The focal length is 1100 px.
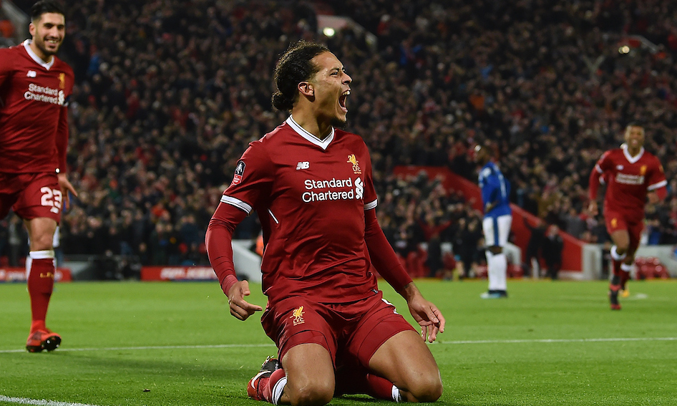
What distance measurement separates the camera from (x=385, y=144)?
101 ft

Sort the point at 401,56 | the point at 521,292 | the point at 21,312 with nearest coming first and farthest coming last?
the point at 21,312 → the point at 521,292 → the point at 401,56

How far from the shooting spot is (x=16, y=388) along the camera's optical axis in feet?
18.6

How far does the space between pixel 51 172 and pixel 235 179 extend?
338 centimetres

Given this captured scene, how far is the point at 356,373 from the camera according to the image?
547 centimetres

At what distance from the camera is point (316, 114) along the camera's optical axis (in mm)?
5622

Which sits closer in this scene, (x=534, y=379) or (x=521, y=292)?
(x=534, y=379)

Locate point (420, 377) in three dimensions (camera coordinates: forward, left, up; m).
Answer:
(5.11, -0.38, -0.81)

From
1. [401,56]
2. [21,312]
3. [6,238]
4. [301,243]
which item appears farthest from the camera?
[401,56]

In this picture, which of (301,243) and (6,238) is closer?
(301,243)

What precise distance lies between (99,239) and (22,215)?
15921 mm

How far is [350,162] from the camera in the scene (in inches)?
221

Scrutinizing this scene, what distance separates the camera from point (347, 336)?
549cm

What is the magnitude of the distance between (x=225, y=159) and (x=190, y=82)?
3354mm

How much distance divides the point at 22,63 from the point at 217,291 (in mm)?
10511

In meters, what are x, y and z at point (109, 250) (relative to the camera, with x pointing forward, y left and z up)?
(24.10, 5.05, -1.04)

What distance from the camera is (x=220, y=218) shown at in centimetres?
540

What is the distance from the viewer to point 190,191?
26.3 m

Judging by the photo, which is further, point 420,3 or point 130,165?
point 420,3

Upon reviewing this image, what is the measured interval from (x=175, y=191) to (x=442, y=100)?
11.1 meters

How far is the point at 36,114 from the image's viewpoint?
27.3 ft

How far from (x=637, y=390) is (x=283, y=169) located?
2177 mm

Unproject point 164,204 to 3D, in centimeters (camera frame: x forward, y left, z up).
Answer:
(2530, 403, -3)
